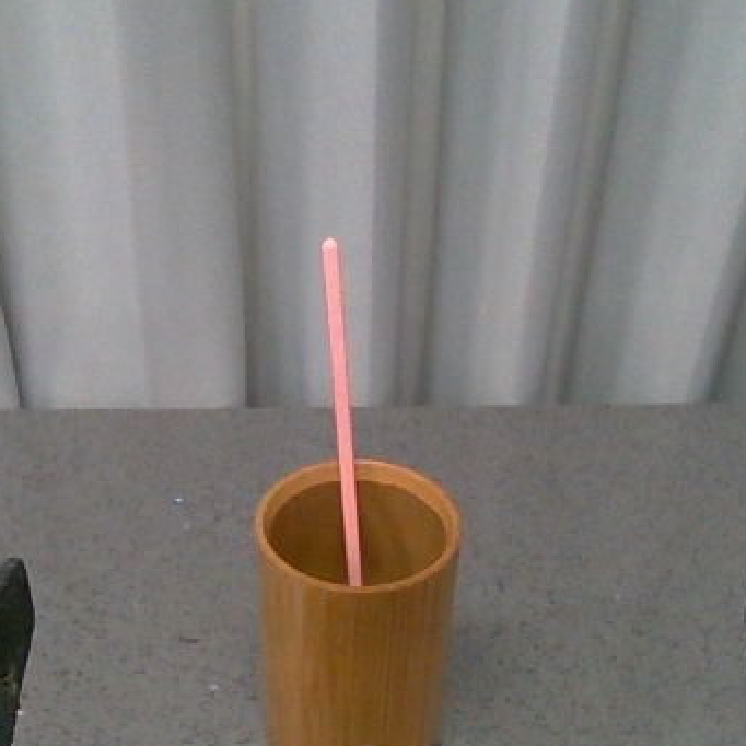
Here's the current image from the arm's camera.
(1) In the tool frame, what's the up-or-down component of the offset to the round wooden holder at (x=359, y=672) from the tool axis (inches)? Number only. Count down as positive.
Solution: +7.8
(2) tcp to the single pink chopstick along the approach axis, how far
Answer in inches. Number only.
Solution: 9.7
(3) The round wooden holder: still ahead of the fingertips after they advance 3 inches in the direction they face?
Solution: yes
